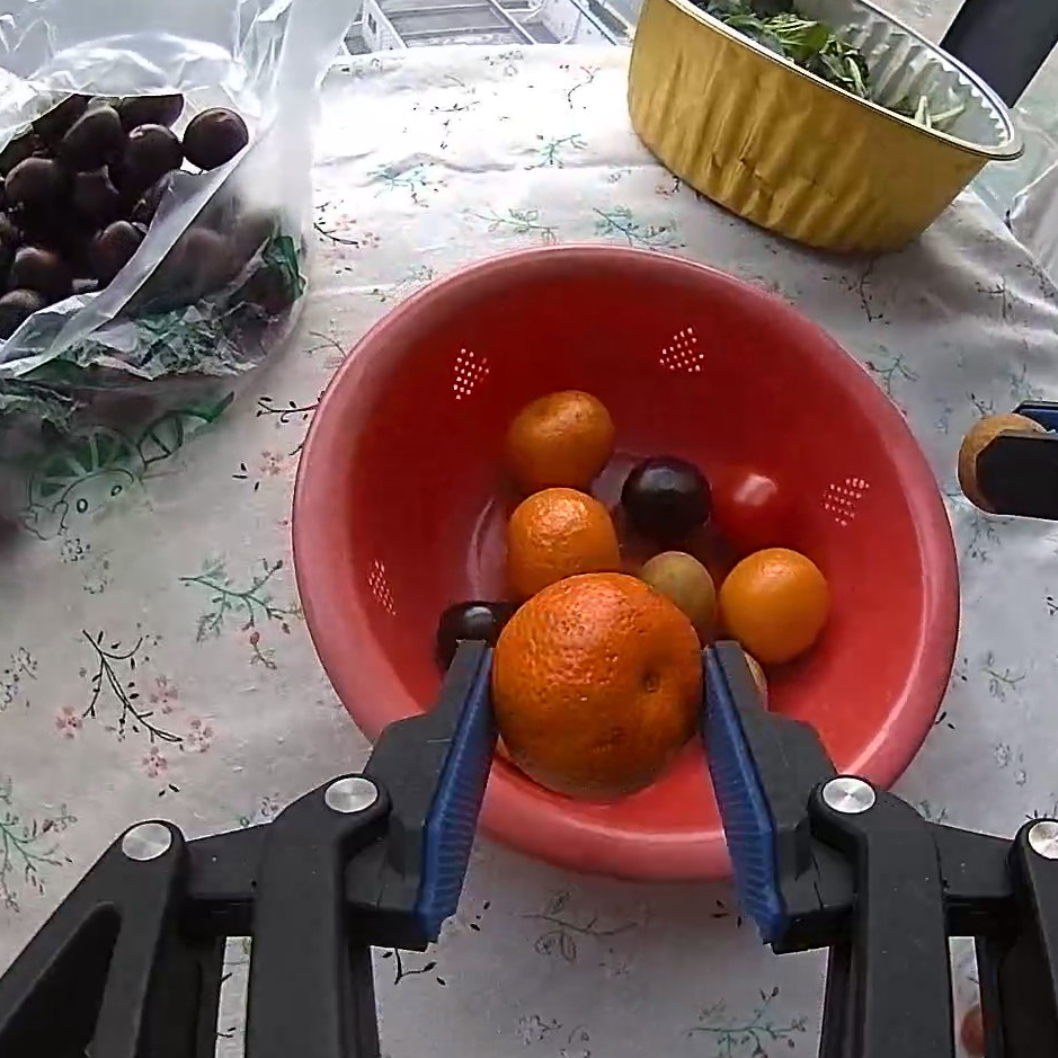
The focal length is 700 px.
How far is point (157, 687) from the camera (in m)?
0.178
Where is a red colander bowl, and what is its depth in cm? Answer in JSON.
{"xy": [703, 366], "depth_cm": 25.2}
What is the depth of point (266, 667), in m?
0.191
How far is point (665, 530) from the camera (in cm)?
23.2
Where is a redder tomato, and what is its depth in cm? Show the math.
Location: (753, 509)
Edge pixels: (713, 518), (789, 499)
Span in the image = sqrt((789 - 713)^2 + (518 - 499)^2) = 78 px
Physical span: about 2.7 cm
Distance = focal length * physical span / span in the image = 700 * 2.7 / 78 = 24.2 cm
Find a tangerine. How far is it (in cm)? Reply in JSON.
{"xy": [596, 661], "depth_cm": 10.3}
